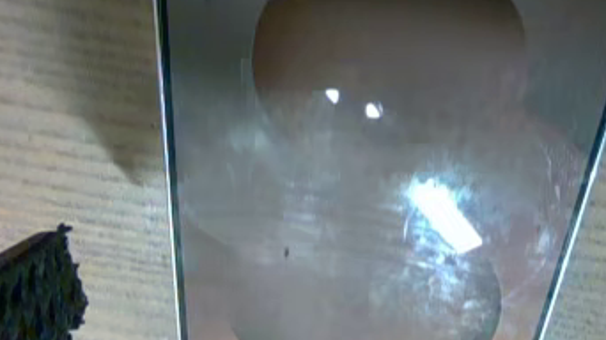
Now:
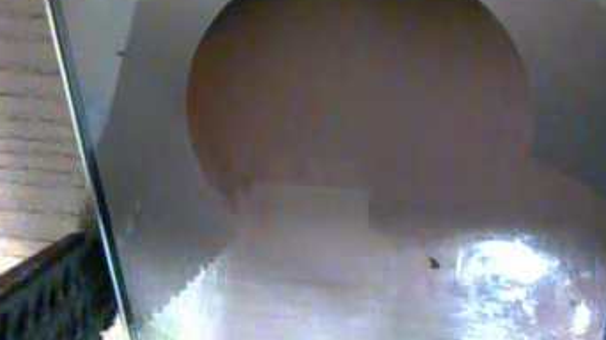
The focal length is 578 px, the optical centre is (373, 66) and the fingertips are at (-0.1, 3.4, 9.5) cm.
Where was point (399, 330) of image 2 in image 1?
[397, 240]
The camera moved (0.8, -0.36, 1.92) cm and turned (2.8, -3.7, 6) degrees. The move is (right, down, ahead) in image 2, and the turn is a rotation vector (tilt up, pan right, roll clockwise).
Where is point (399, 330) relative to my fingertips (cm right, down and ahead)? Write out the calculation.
Same point in image 1: (397, 240)
Lens distortion: small
Corrected for the turn = (397, 240) rotated by (-2.8, 3.7, -6) degrees = (455, 267)
Parallax in y = 267 - 330 = -63 px
Pixels from centre = 267 - 66 = 201 px
Depth = (focal length · move down - pixels from centre · move ahead) / parallax = (578 · (-0.36) - 201 · 1.92) / (-63) = (-208.08 - 385.92) / (-63) = -594 / (-63) = 9.4 cm
Right of the camera = (x - centre x) · depth / focal length = (399 - 373) · 9.4 / 578 = 0.4 cm
Down from the camera = (y - centre y) · depth / focal length = (330 - 66) · 9.4 / 578 = 4.3 cm
From the fingertips = (right, down, depth) - fingertips = (0.4, 4.3, 9.4) - (-0.1, 3.4, 9.5) = (0.5, 0.9, -0.1) cm
Between the fingers? yes
